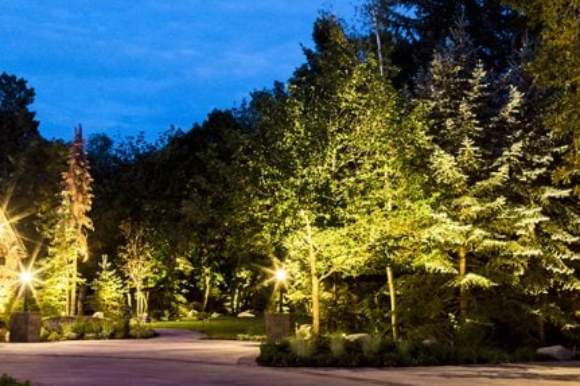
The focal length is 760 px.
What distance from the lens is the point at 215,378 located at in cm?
1317

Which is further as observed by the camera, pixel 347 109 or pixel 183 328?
pixel 183 328

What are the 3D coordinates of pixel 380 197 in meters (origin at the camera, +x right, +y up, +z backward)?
(2.48, -0.13, -20.62)

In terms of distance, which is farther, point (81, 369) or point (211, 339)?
point (211, 339)

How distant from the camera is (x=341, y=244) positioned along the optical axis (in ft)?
66.7

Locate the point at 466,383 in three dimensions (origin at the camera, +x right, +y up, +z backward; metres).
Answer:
(3.03, -3.29, -12.75)

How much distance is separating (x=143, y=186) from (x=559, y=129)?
134 ft

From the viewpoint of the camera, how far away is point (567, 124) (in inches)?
355

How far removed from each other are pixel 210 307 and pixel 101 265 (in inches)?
254

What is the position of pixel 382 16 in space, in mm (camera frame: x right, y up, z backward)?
(3215, 6024, -26299)

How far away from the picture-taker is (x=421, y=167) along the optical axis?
2145 cm

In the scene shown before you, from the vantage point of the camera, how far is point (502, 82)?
2430 centimetres

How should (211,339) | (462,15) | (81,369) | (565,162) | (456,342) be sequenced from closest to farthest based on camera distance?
(565,162) < (81,369) < (456,342) < (211,339) < (462,15)

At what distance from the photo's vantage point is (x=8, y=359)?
17.2 m

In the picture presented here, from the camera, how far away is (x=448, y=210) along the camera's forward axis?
2059 centimetres

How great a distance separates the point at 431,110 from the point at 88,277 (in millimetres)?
28328

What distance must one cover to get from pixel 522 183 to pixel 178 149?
30013 millimetres

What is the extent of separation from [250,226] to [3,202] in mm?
22294

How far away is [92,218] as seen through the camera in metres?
46.4

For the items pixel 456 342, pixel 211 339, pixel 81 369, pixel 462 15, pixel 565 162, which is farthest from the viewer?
pixel 462 15

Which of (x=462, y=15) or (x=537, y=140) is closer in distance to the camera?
(x=537, y=140)

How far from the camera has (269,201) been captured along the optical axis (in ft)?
71.6

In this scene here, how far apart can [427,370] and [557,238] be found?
7499 mm
